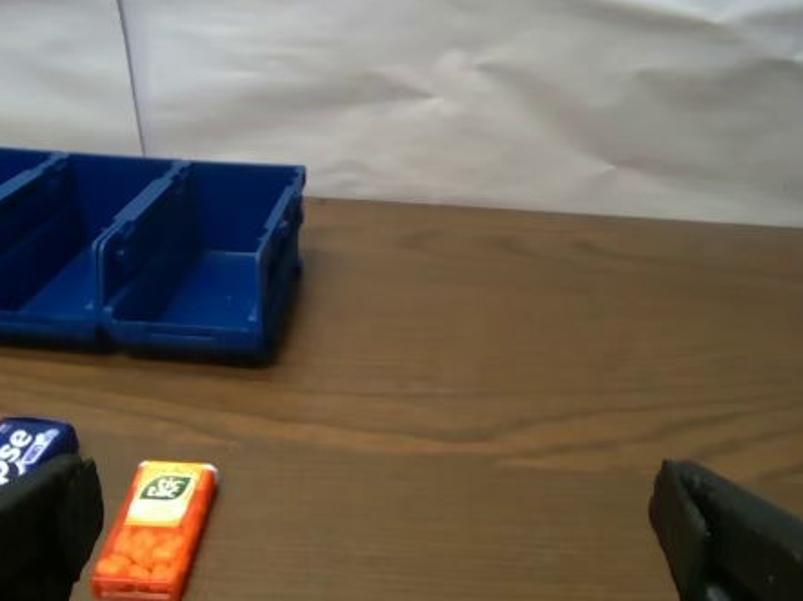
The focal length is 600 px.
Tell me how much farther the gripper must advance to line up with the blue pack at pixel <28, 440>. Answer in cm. 13.9 centimetres.
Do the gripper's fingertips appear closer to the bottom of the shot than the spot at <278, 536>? No.
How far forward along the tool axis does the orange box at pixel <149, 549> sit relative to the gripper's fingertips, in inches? Close to 3.6 inches.
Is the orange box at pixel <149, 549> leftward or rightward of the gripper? Left.
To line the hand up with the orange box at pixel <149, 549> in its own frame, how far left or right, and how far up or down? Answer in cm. Move the gripper 10.1 centimetres left and 14.6 centimetres down.
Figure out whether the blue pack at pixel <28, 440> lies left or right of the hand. I'm going with left.
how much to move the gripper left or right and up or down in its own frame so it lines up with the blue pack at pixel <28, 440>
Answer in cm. To center the blue pack at pixel <28, 440> on the tool axis, the gripper moves 17.4 centimetres left and 13.0 centimetres down.
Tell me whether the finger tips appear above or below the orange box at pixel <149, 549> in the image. The finger tips appear above the orange box at pixel <149, 549> in the image.
